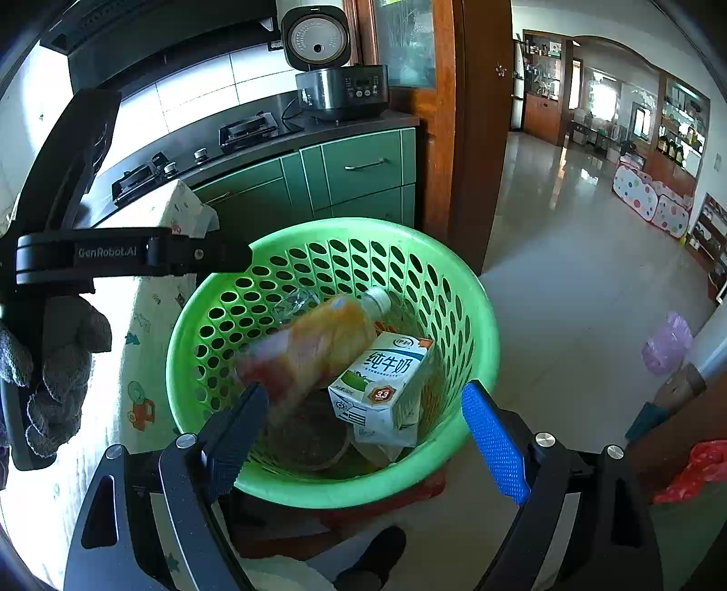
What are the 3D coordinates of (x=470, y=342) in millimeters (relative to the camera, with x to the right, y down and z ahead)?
(85, 26, 208)

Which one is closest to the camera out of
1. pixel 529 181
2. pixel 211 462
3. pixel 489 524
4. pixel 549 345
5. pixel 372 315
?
pixel 211 462

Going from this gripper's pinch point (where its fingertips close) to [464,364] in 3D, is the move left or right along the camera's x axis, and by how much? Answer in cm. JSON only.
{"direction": "right", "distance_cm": 8.0}

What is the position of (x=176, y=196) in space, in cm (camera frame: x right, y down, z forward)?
(-39.1, -23.7, 45.7)

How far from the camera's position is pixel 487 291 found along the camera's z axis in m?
1.232

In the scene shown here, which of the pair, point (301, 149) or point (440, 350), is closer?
point (440, 350)

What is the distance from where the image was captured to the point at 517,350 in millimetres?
1014

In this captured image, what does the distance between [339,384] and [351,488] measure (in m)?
0.126

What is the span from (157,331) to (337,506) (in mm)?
255

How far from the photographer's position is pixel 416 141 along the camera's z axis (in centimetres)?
83.9

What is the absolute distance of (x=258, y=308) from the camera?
1.018 feet

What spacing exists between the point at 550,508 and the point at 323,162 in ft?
2.791

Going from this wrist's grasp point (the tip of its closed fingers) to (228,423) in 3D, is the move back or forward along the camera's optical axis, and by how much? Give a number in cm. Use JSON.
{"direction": "back", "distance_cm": 5.0}

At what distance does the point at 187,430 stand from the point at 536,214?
7.373 feet

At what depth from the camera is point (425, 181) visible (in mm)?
926

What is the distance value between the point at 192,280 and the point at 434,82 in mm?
927

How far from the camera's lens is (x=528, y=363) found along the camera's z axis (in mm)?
968

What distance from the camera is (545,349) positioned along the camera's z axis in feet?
3.270

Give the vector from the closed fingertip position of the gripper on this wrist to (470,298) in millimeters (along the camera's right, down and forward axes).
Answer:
(85, -45, 82)

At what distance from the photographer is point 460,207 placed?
36.45 inches

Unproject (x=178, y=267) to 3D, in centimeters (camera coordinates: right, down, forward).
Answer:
(-8.4, -2.0, 10.8)

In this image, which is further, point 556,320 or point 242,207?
point 556,320

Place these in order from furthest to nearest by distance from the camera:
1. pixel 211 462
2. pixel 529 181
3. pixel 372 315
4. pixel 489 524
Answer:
pixel 529 181
pixel 489 524
pixel 372 315
pixel 211 462

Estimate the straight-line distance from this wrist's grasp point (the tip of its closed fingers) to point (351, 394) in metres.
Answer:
0.113

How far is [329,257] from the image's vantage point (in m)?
0.316

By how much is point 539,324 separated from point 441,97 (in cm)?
100.4

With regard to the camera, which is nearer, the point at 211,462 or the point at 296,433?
the point at 211,462
